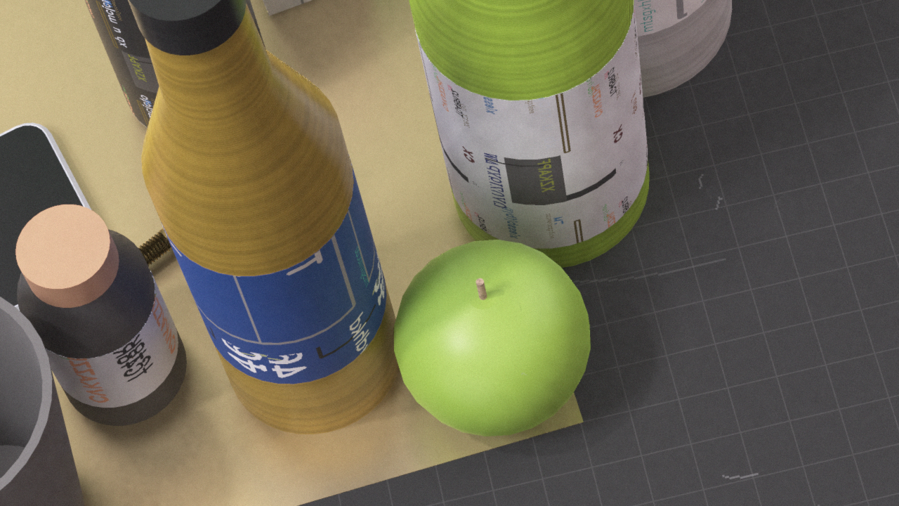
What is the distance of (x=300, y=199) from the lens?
0.765 metres

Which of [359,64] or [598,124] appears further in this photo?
[359,64]

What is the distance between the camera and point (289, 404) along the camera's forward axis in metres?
0.868

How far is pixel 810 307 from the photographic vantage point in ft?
2.921

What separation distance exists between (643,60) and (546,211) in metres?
0.077

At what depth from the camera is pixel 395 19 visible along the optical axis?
3.157 ft

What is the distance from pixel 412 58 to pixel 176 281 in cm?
11.8

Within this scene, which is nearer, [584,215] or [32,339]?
[32,339]

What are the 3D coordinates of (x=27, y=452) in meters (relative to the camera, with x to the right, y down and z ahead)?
(-0.126, 0.059, 0.791)

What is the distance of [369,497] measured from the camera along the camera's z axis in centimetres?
87.5

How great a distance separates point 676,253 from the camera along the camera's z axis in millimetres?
905

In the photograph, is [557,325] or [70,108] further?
[70,108]

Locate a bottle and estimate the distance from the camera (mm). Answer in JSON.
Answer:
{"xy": [265, 219], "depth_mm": 763}

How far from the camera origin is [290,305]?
2.646 ft

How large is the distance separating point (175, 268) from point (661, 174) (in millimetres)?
172

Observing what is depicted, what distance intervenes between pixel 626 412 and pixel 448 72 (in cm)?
14.0

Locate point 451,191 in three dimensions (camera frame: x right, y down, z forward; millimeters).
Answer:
(1, -21, 926)

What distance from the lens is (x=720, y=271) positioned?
0.900 m
